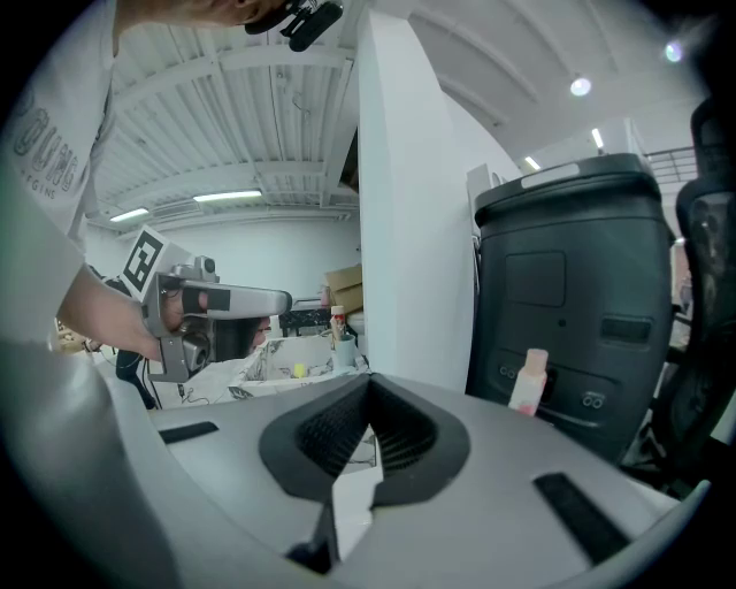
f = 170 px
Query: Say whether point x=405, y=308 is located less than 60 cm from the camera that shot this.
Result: yes
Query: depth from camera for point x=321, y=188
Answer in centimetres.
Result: Depth: 277.7 cm.
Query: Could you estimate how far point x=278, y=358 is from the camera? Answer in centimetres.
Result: It's about 82.8 cm away.
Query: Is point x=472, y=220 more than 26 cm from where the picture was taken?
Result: yes
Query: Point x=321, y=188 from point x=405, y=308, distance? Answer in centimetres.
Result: 318.2 cm or so.
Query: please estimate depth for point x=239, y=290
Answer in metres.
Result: I'd estimate 0.139 m.
